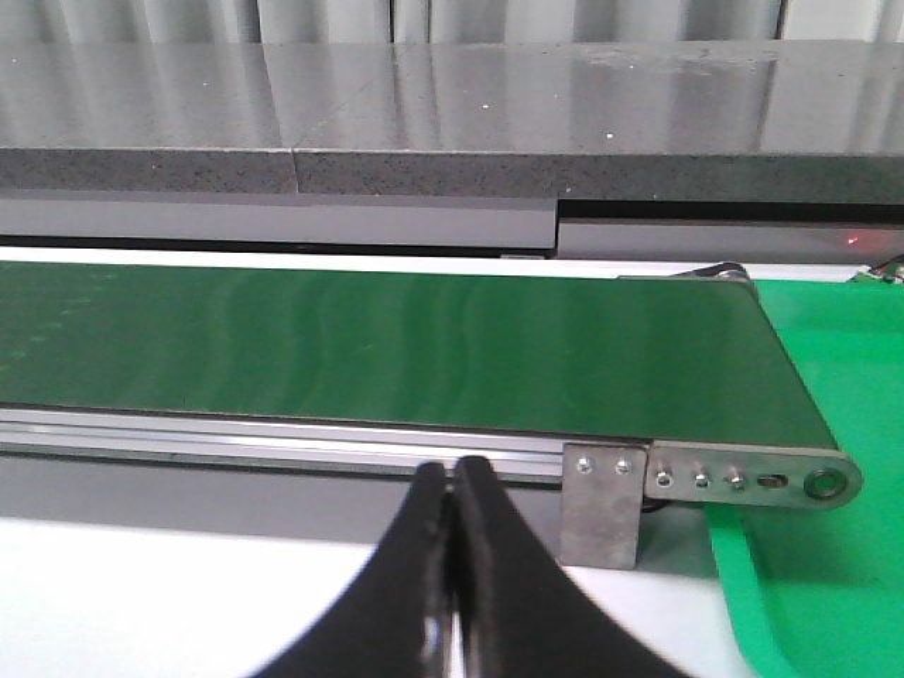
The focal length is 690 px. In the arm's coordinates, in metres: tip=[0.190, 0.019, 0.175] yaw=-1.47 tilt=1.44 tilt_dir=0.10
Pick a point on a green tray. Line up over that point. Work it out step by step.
Green tray: pixel (811, 579)
Spot straight below the gripper: below the image
Gap right in the image ≈ 0.151 m
Gap up in the image ≈ 0.129 m
Image right, in the arm's axes = (cos(yaw), sin(yaw)) = (cos(-1.47), sin(-1.47)) = (0.101, -0.995)
Image up, in the arm's axes = (-sin(yaw), cos(yaw)) = (0.995, 0.101)
Move = gap right × image right + gap up × image up = 0.151 × (0.101, -0.995) + 0.129 × (0.995, 0.101) = (0.144, -0.137) m
New position = tip + move = (0.190, 0.019) + (0.144, -0.137) = (0.334, -0.118) m
Distance to move = √(0.144² + (-0.137)²) = 0.199 m
Lined up before the move (within 0.02 m)? 0.199 ≥ 0.02, so no
